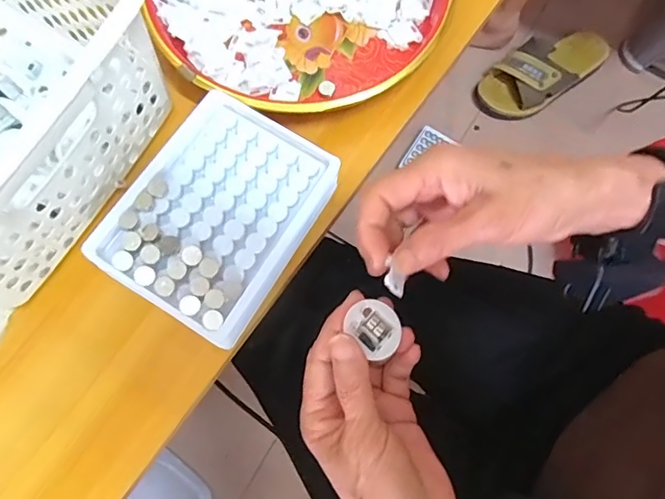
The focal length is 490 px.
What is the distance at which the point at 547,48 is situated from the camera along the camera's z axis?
908 mm

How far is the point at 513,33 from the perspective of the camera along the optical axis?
0.901 meters

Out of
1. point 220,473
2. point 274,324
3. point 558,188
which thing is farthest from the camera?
point 220,473

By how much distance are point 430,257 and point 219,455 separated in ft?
2.130

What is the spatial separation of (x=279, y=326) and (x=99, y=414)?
0.238 metres

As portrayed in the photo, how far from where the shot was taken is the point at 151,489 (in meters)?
0.699

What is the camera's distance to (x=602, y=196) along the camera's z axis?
0.810 feet

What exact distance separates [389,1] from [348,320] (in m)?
0.247

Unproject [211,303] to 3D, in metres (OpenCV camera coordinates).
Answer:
(-0.068, 0.030, 0.273)

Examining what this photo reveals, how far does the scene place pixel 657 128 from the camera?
89.3 cm

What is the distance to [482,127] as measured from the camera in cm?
89.1

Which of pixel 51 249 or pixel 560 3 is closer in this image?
pixel 51 249

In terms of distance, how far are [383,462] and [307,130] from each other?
0.719 ft

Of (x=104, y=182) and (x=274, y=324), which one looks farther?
(x=274, y=324)

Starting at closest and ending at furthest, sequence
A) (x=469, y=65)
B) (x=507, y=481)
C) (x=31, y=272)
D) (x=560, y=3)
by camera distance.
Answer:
(x=31, y=272) → (x=507, y=481) → (x=469, y=65) → (x=560, y=3)

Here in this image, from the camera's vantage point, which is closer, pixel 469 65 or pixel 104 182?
pixel 104 182

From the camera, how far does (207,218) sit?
0.291m

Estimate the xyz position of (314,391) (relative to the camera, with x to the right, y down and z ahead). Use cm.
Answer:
(-1.0, 7.9, 26.9)

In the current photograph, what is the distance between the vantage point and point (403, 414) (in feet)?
0.947

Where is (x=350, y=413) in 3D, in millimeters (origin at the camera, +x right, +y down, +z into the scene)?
(9, 83, 245)

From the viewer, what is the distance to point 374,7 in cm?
36.2

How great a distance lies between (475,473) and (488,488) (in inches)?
0.60

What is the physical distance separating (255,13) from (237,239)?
0.184 meters
